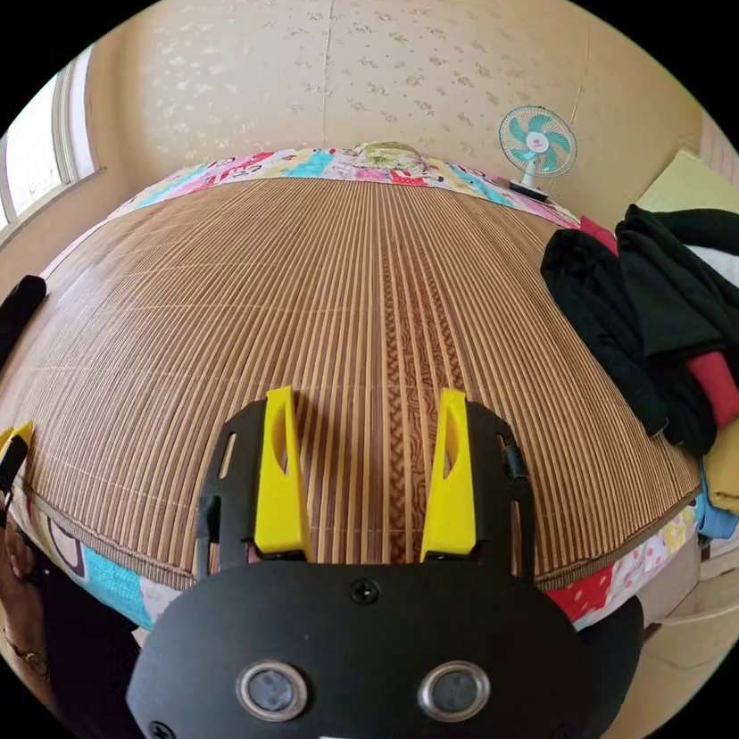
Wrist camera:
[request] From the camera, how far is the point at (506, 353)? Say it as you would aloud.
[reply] twenty-three centimetres
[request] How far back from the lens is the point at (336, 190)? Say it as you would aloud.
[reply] fifty-five centimetres
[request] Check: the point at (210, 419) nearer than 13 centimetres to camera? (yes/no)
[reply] no
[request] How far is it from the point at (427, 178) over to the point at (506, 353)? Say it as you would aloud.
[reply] eighty-nine centimetres
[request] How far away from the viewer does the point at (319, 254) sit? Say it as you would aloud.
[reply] thirty-two centimetres
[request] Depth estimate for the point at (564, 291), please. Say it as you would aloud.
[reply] thirty centimetres
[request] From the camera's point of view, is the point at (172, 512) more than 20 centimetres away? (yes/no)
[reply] no
